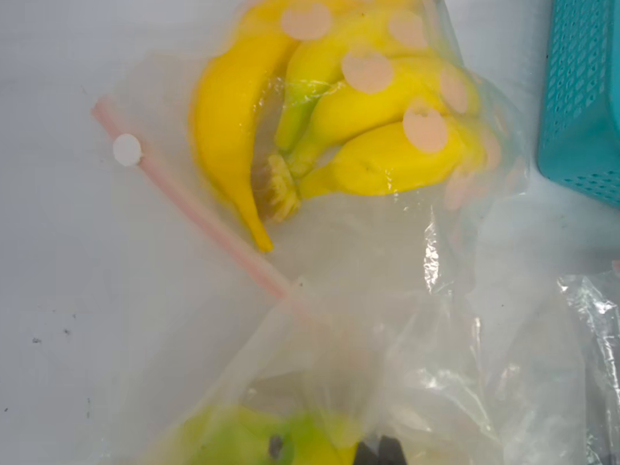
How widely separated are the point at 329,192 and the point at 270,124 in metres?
0.044

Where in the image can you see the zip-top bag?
[460,385]

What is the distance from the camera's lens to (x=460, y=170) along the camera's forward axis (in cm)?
18.8

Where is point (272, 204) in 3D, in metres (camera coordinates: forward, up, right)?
(0.215, 0.014, -0.018)

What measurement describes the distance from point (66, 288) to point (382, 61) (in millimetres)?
195

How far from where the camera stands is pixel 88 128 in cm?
24.3

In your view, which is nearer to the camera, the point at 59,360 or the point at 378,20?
the point at 378,20

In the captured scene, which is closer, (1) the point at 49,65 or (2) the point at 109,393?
(2) the point at 109,393

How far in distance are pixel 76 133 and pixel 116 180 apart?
0.105ft

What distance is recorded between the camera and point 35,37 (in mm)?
251

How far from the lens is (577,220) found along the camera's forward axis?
283mm

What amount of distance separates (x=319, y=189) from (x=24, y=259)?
15.4cm

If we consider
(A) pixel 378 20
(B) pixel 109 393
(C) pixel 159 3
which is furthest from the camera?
(C) pixel 159 3

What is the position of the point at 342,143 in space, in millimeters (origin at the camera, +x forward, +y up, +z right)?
(190, 41, 17)

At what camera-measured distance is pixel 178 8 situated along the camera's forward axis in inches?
10.51

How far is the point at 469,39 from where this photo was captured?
0.302 meters

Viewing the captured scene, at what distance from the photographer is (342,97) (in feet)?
0.600

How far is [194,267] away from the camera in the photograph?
235 millimetres
